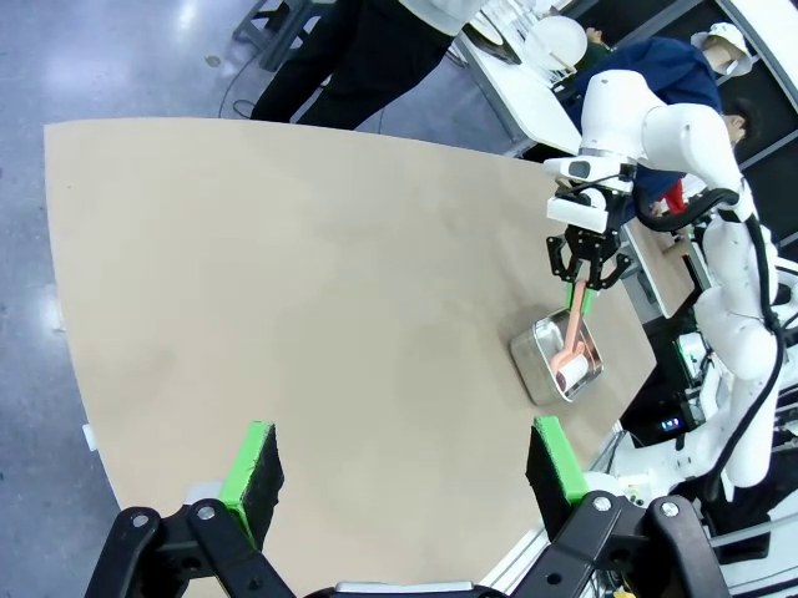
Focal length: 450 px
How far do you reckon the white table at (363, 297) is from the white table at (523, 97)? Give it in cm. Straight line: 112.2 cm.
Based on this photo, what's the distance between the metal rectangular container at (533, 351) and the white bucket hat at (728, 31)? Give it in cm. I get 172.1 cm.
